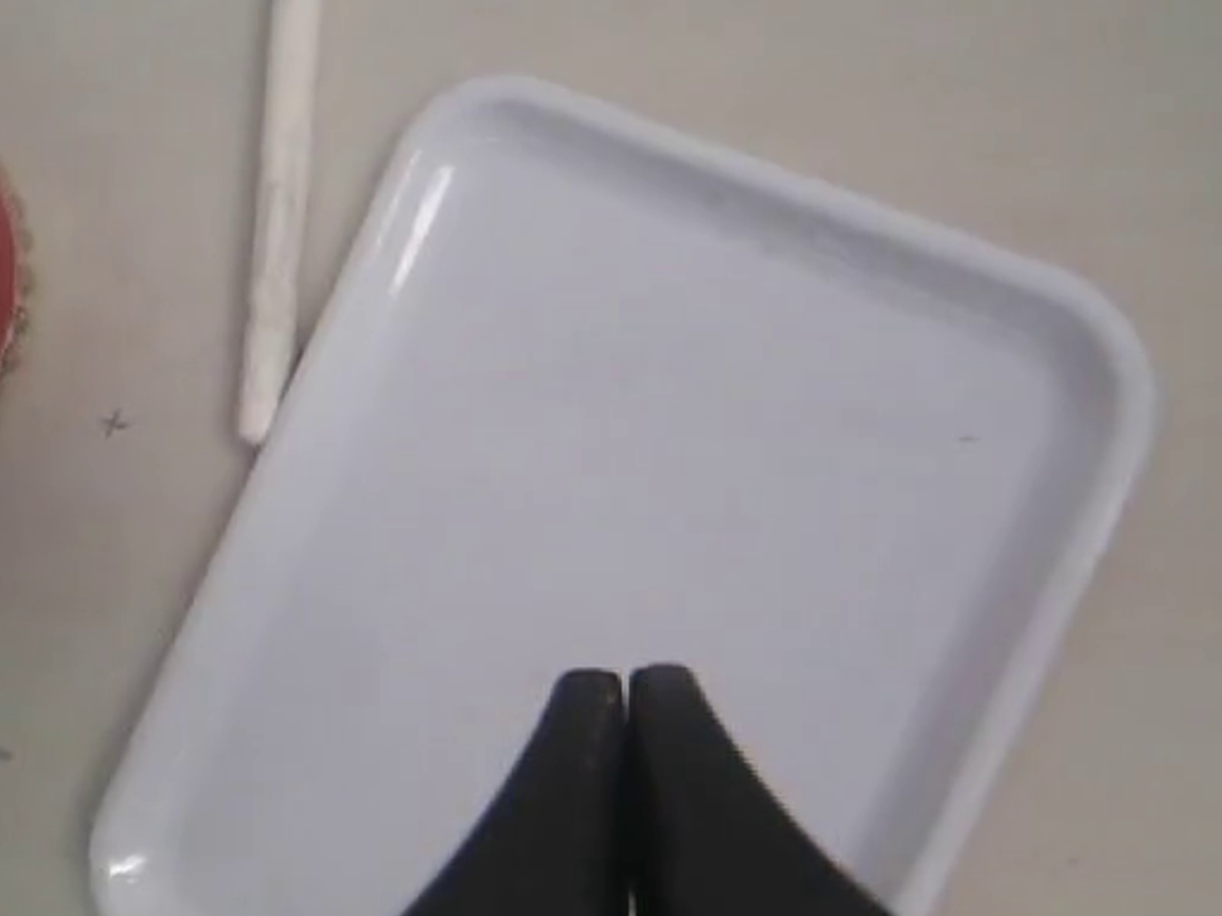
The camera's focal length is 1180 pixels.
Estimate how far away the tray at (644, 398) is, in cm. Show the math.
Actual span ≈ 19.7 cm
Edge pixels: (252, 476), (980, 806)
Apparent span = √((980 − 252)² + (806 − 476)²) = 799 px
Depth = focal length × actual span / apparent span = 1180 × 19.7 / 799 = 29.1 cm
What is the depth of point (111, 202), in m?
0.355
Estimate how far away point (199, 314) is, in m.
0.339
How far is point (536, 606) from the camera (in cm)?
29.3
